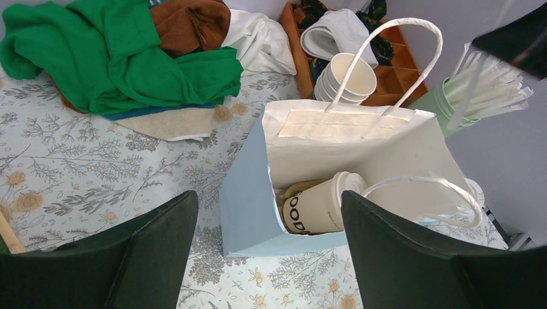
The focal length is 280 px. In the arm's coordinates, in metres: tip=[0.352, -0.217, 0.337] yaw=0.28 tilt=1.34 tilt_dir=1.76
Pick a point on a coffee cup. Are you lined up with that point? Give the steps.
Coffee cup: pixel (312, 212)
Spot straight below the gripper: (203, 256)
Gap right in the image ≈ 0.142 m
Gap up in the image ≈ 0.058 m
Image right, in the arm's axes = (cos(yaw), sin(yaw)) = (cos(0.28), sin(0.28)) = (0.961, 0.276)
Image up, in the arm's axes = (-sin(yaw), cos(yaw)) = (-0.276, 0.961)
Move = gap right × image right + gap up × image up = 0.142 × (0.961, 0.276) + 0.058 × (-0.276, 0.961) = (0.120, 0.095) m
Target = tip + move = (0.352, -0.217) + (0.120, 0.095) = (0.472, -0.122) m
Distance to move = √(0.120² + 0.095²) = 0.153 m
Lined up (within 0.02 m)? 0.153 ≥ 0.02, so no
